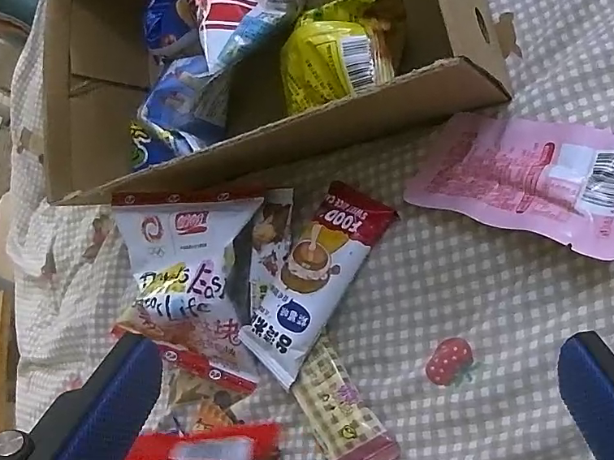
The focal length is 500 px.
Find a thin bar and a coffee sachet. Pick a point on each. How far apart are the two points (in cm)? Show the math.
Thin bar: at (348, 421), depth ≈ 21.7 cm
Coffee sachet: at (315, 291), depth ≈ 23.2 cm
Offset across the image ≈ 6.2 cm
Depth offset = 23.2 − 21.7 = 1.5 cm
Distance = √(offset across the image² + depth offset²) = √(6.2² + 1.5²) = 6.4 cm
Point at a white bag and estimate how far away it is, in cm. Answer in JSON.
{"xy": [185, 259], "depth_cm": 25.9}
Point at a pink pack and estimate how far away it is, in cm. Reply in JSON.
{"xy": [534, 182], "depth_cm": 20.5}
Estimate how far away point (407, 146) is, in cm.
25.5
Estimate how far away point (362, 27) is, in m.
0.24
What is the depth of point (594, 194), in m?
0.19
